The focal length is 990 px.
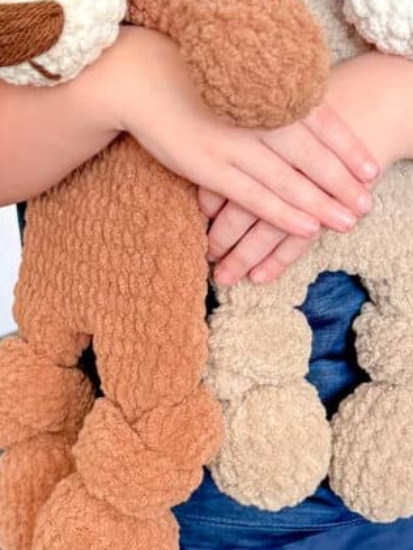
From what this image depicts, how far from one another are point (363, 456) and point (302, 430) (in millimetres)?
39

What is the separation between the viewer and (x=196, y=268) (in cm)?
49

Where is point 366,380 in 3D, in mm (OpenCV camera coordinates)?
(91, 60, 567)

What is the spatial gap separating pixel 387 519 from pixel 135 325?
0.58ft

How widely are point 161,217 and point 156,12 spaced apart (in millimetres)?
98

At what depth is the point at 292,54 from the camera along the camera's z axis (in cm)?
41

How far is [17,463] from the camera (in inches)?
21.3

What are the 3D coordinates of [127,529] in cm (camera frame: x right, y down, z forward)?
(-4, 12, 49)

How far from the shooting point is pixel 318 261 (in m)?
0.52

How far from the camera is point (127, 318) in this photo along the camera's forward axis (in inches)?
19.1

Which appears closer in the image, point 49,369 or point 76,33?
point 76,33

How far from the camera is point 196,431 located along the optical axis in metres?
0.49

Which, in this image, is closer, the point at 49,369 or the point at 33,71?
the point at 33,71

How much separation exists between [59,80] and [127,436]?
17 centimetres

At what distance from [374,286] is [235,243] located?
86mm

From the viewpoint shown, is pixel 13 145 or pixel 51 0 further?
pixel 13 145

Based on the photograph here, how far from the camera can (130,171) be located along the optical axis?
0.49 m

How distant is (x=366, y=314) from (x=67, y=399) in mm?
169

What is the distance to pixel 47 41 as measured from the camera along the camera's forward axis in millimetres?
413

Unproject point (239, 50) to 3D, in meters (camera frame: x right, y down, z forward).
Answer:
(0.01, -0.09, 0.41)

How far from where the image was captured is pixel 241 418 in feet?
1.67
